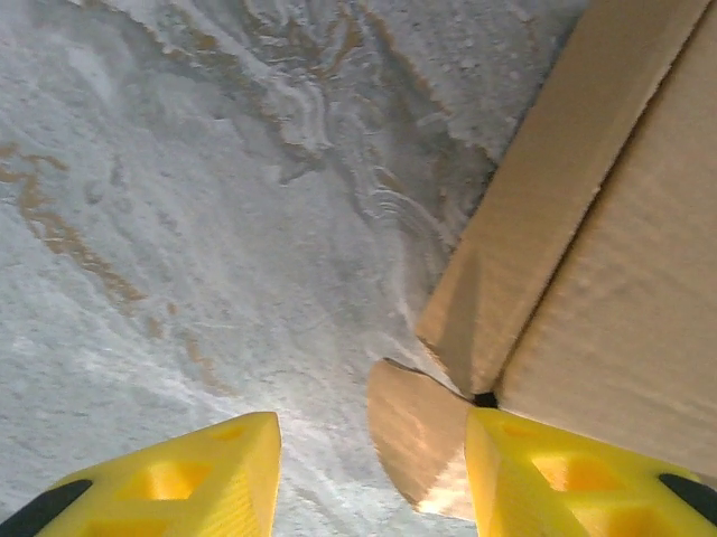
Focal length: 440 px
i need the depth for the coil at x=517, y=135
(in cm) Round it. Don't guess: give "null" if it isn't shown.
null
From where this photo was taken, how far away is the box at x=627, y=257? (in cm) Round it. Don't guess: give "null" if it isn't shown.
15
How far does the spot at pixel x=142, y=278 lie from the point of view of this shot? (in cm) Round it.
16
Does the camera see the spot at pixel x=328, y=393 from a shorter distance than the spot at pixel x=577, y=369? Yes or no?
no
